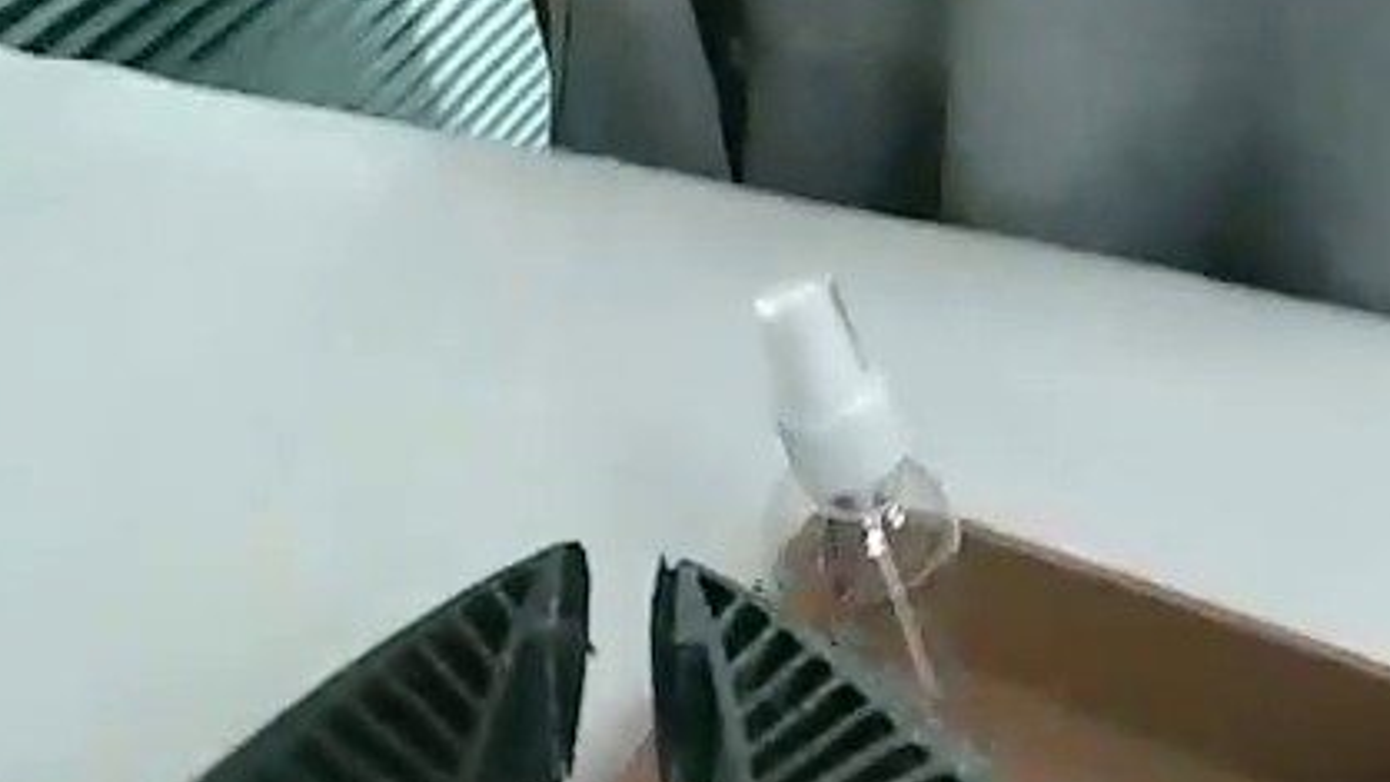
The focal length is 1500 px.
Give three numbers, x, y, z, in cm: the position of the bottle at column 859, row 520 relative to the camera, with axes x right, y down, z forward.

(3.1, 2.8, 30.0)

